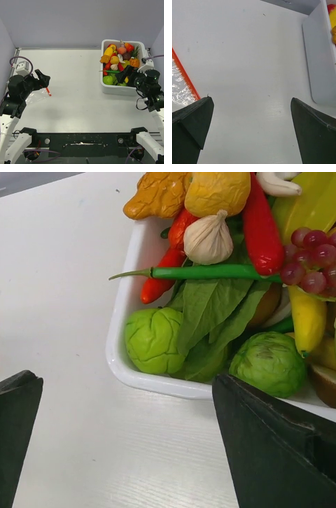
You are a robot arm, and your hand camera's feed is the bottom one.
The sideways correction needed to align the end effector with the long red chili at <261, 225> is 12.1 centimeters right.
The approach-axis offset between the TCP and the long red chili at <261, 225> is 17.4 centimeters.
